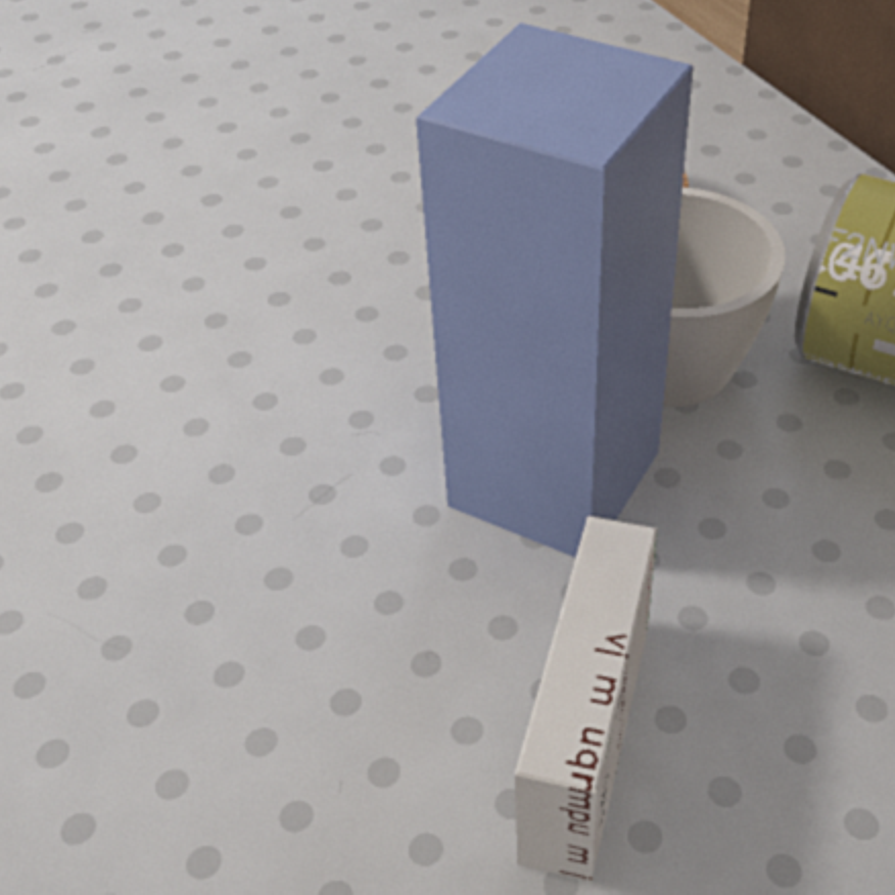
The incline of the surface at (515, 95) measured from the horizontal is 0°.
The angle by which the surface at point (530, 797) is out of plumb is 0°.
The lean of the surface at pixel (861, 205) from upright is 79°.
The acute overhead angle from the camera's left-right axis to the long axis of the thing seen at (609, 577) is 73°.
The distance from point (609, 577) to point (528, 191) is 4 inches.
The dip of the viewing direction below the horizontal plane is 46°.
